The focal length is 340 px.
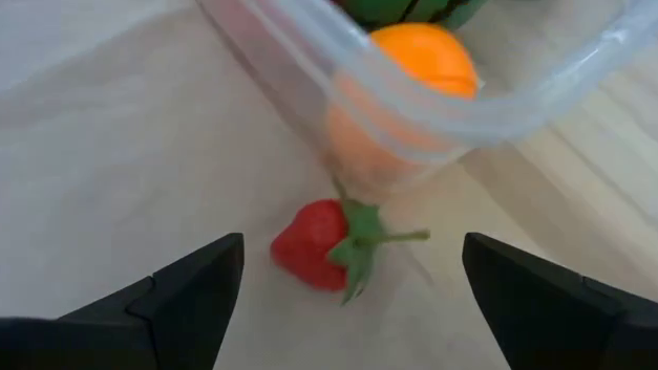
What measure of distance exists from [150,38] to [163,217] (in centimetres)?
9.6

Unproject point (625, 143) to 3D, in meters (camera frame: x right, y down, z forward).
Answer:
(0.149, -0.021, 0.170)

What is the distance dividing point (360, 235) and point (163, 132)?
0.10 metres

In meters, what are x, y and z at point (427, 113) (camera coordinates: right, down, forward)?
(0.020, -0.014, 0.069)

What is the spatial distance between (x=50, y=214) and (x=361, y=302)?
0.13m

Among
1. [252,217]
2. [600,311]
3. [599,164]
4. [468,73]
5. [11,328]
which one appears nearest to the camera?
[11,328]

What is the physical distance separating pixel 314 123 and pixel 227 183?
4.8 cm

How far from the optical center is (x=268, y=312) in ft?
0.42

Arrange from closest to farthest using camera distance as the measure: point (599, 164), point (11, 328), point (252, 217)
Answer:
point (11, 328) → point (252, 217) → point (599, 164)

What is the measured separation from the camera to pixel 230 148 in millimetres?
151

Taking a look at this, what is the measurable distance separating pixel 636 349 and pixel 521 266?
0.03m

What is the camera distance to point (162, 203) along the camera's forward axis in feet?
0.46

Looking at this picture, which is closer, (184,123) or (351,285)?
(351,285)

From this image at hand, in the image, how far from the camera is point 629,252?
0.15 meters

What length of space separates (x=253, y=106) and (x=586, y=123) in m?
0.17

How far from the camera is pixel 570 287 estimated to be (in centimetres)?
7.0

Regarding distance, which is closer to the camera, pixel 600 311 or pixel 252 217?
pixel 600 311

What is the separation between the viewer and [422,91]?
2.75 inches

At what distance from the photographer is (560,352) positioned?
7.0cm

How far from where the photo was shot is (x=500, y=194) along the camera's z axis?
15.4 centimetres

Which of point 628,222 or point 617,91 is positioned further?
point 617,91

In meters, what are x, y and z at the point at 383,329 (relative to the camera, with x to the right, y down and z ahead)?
(0.021, 0.055, 0.129)

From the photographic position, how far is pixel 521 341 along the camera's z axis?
8.1cm
